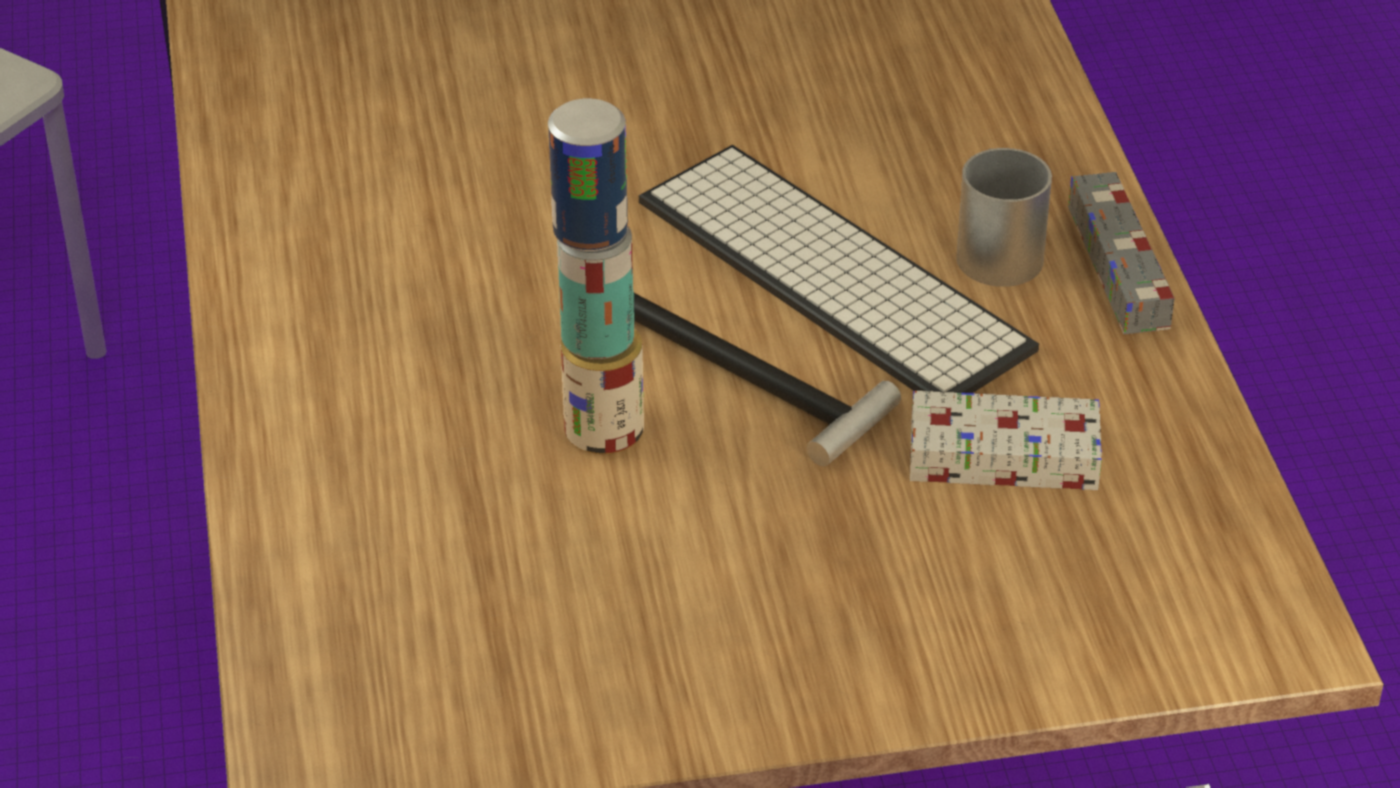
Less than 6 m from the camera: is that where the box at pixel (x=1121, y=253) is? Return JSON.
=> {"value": true}
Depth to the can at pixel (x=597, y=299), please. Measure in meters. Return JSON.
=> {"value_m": 2.58}
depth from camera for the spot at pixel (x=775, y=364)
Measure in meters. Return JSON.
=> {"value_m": 2.79}
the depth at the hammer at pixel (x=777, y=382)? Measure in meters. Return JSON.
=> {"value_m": 2.74}
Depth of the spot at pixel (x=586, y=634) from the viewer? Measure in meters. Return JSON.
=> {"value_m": 2.52}
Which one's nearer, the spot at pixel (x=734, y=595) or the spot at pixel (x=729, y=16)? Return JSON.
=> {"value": "spot at pixel (x=734, y=595)"}
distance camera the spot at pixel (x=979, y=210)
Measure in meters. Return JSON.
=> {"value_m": 2.83}
